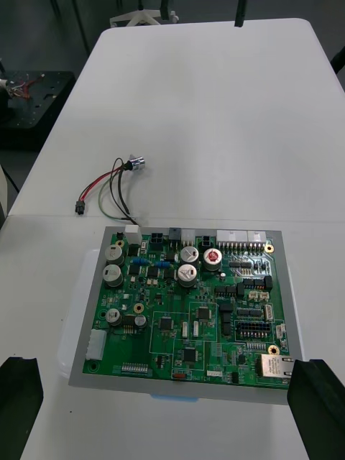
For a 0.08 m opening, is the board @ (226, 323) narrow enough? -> no
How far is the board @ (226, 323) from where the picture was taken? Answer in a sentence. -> Measured from the camera, the board @ (226, 323) is 0.251 m away.
